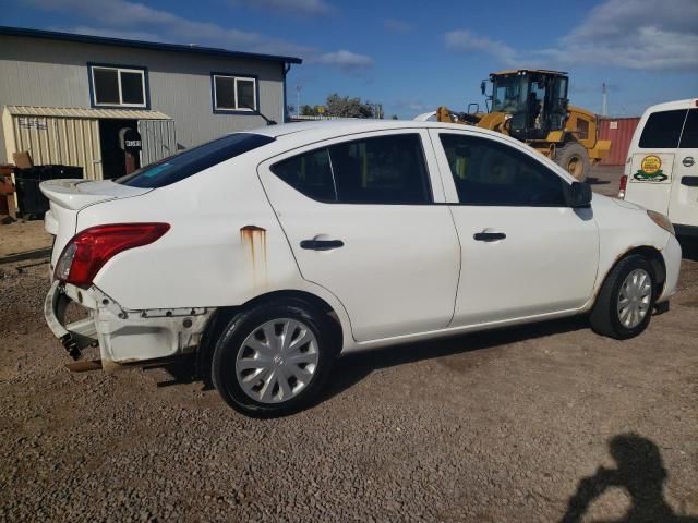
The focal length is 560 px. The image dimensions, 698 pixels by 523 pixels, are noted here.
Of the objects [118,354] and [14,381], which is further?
[14,381]

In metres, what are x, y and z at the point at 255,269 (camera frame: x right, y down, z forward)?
(-0.50, 0.04, 3.04)

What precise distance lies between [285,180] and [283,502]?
1685mm

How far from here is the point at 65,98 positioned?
1535cm

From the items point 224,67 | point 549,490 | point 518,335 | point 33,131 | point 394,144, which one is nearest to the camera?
point 549,490

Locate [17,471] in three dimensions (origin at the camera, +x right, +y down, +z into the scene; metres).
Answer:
(-1.61, 1.02, 2.74)

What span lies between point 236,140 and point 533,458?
2518mm

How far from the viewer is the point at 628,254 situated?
4.44 m

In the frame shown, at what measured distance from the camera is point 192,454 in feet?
9.55

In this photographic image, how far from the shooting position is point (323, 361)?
11.0ft

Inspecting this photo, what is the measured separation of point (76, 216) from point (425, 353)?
258 cm

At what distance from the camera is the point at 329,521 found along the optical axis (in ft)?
7.96

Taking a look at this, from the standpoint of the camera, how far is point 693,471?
110 inches

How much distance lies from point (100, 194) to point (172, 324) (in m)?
0.82

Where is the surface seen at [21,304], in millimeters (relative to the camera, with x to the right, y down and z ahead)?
(-3086, 406, 5312)

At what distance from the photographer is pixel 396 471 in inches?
110

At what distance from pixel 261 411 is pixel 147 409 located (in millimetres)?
724

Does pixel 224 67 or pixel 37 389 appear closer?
pixel 37 389

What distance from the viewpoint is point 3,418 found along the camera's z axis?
3.24m

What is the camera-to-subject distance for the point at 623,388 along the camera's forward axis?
3701mm

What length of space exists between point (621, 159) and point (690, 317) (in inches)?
1147

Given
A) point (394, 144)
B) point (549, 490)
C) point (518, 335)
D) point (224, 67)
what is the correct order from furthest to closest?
point (224, 67) > point (518, 335) > point (394, 144) > point (549, 490)
